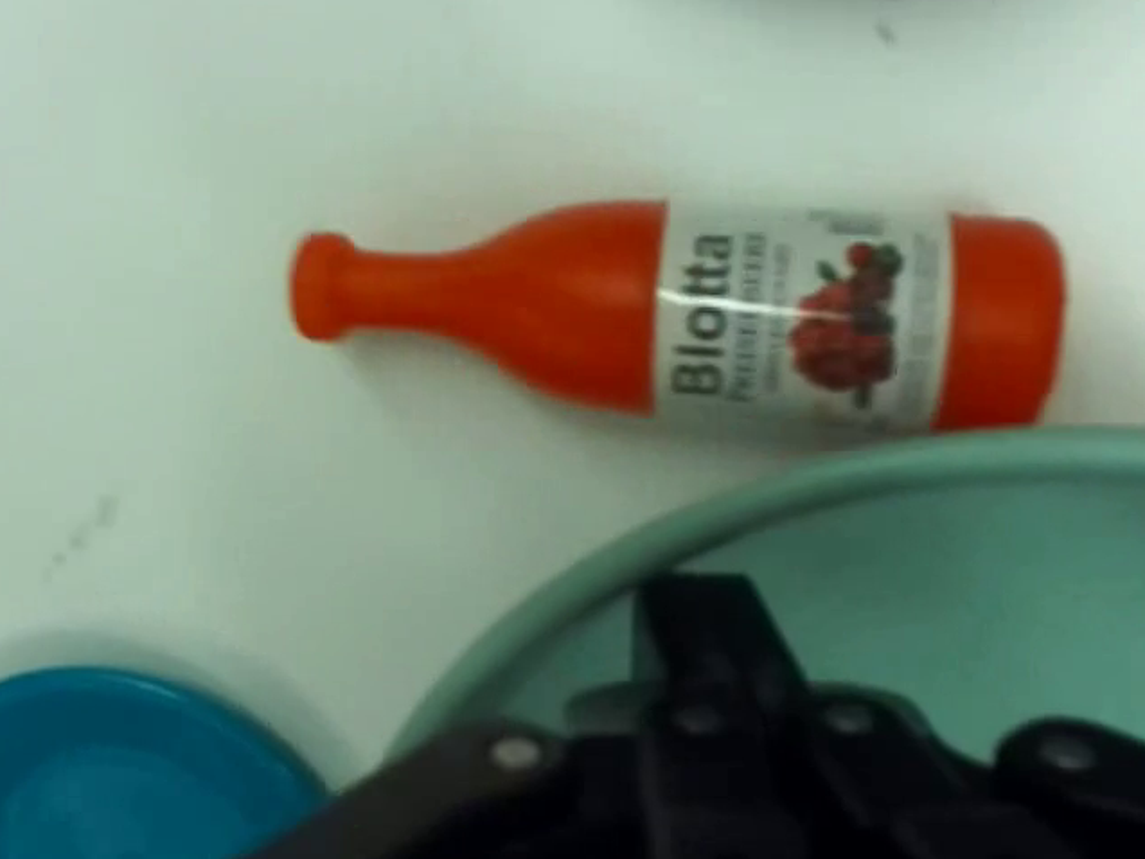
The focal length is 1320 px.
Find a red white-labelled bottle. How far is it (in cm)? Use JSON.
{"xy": [592, 306], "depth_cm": 19.0}
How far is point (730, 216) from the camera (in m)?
0.19
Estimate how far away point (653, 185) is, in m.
0.21
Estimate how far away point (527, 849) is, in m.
0.12
